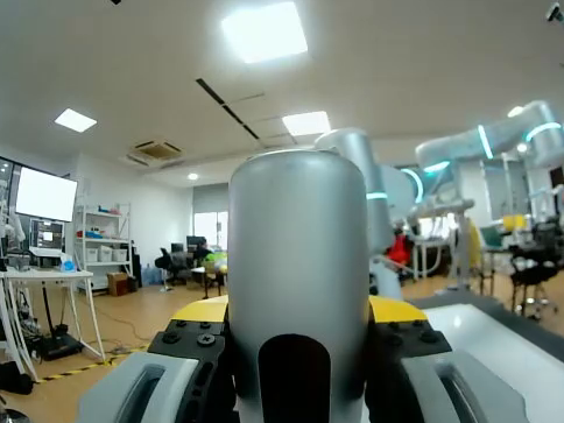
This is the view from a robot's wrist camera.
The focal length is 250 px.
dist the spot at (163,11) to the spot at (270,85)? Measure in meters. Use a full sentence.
The distance from the spot at (163,11) to the spot at (270,85) is 1.46 meters.

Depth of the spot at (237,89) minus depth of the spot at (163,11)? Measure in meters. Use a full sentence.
Behind the spot at (163,11), at a greater camera distance, sits the spot at (237,89), by 1.21 meters.

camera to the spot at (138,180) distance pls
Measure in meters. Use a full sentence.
Seen from the camera, the spot at (138,180) lies at a depth of 4.81 meters.

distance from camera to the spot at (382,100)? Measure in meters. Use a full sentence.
Measured from the camera, the spot at (382,100) is 2.71 meters away.

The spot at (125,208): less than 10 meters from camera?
yes

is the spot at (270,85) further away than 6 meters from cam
no

